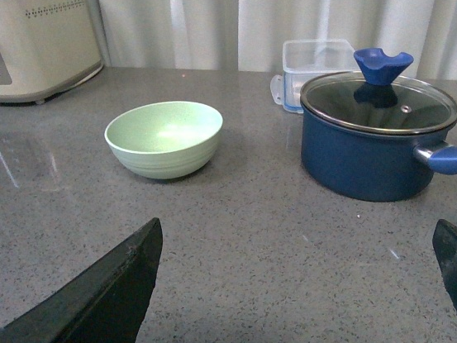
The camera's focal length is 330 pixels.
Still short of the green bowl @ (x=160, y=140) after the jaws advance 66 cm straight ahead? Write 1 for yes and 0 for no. 0
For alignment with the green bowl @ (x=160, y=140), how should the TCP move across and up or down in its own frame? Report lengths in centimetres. 14.8 cm to the left, then 13.5 cm down
